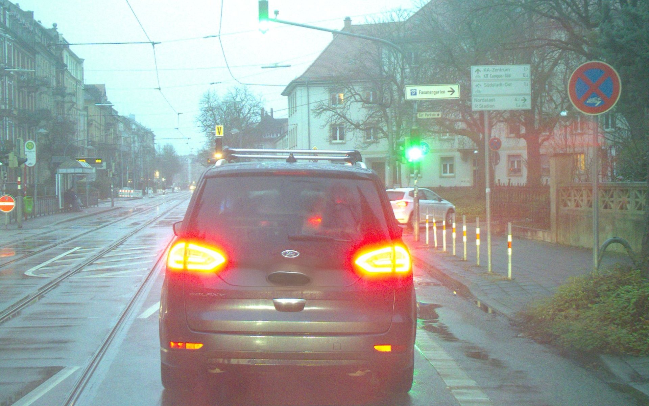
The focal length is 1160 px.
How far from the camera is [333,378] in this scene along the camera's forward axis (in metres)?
7.51

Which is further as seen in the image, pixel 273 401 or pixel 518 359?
pixel 518 359

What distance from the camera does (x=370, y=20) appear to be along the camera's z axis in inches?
1232

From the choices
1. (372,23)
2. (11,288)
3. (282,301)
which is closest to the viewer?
(282,301)

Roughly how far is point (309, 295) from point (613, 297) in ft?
16.5

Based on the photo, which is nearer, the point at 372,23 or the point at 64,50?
the point at 372,23

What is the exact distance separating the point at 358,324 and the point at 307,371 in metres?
0.44

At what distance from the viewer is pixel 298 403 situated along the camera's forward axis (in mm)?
7485

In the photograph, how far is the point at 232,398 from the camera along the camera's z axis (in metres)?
7.51

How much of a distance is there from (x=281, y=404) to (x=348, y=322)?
0.91 metres

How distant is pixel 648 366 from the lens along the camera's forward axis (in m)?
10.1

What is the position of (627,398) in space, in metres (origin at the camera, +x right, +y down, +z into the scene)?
(2.74, 1.78, 10.39)

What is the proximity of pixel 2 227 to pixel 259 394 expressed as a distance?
36.7 metres

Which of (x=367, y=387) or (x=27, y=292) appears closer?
(x=367, y=387)

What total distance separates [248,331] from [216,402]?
0.51 meters

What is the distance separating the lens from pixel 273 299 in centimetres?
753

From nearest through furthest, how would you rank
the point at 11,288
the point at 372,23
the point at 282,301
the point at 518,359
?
the point at 282,301, the point at 518,359, the point at 372,23, the point at 11,288

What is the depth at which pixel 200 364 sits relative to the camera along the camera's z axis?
298 inches

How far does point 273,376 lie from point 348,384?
48 cm

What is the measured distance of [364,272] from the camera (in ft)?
24.7

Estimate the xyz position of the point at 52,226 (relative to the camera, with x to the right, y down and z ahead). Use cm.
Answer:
(-996, 101, 4272)

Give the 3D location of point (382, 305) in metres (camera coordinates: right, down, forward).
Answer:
(0.39, 0.69, 7.58)

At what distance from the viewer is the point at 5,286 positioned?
4236 centimetres
